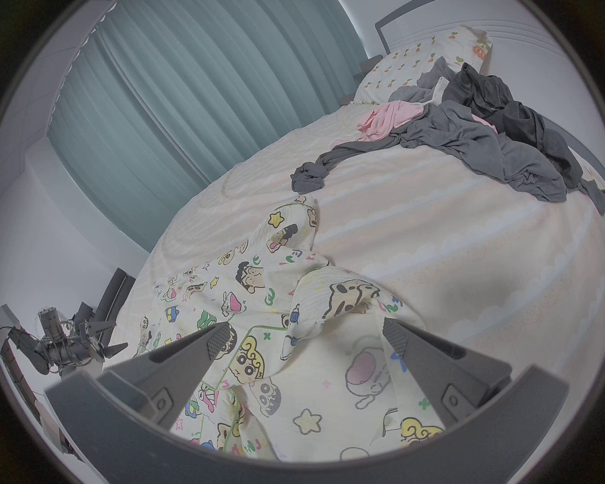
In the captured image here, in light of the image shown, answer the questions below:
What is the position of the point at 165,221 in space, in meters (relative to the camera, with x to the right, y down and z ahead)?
(-1.601, -0.246, 1.560)

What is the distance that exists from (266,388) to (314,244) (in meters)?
0.174

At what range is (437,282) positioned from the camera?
0.115 meters

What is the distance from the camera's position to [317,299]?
13.0 centimetres

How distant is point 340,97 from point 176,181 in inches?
65.05

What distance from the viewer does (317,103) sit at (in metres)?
1.018

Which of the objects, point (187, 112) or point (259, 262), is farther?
point (187, 112)

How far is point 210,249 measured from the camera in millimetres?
367

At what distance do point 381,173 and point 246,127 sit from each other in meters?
1.290

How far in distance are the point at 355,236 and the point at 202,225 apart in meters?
0.552

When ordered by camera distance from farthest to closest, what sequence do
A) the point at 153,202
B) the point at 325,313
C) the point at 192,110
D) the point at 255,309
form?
the point at 153,202
the point at 192,110
the point at 255,309
the point at 325,313

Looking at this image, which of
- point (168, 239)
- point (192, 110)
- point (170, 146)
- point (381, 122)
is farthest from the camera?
point (170, 146)

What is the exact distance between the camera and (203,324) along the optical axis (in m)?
0.218

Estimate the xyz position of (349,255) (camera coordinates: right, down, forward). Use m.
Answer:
(0.054, 0.015, 0.179)

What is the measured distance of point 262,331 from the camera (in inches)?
5.94

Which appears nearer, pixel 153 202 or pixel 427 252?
pixel 427 252

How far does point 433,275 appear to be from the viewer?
0.398ft

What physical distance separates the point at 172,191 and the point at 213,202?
1.183m

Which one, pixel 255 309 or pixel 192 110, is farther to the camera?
pixel 192 110

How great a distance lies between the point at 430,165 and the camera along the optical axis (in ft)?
0.677

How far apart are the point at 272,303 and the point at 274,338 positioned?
3.7 cm

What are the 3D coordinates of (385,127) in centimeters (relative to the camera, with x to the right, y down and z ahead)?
(17.3, -23.7, 27.0)

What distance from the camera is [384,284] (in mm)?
140
